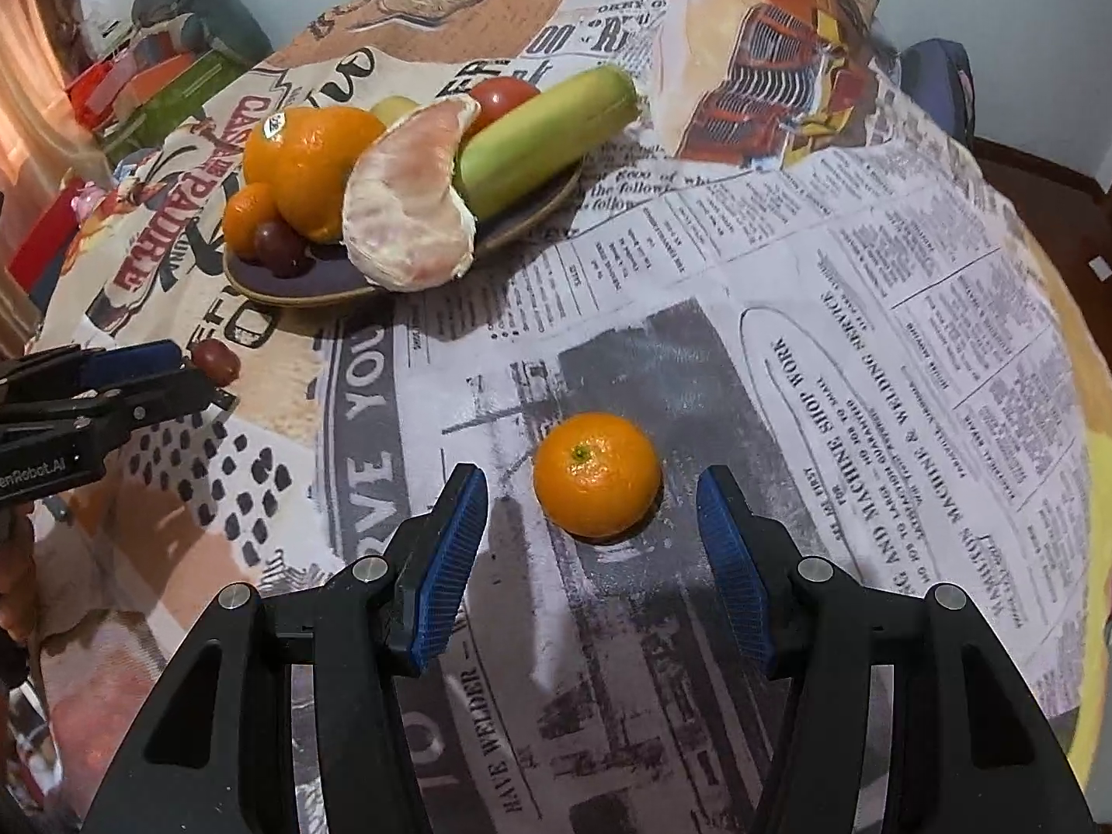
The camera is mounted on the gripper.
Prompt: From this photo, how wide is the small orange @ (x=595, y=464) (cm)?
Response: About 3.3 cm.

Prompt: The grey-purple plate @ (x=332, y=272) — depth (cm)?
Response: About 18.8 cm.

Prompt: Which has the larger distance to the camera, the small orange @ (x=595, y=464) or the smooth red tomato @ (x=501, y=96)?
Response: The smooth red tomato.

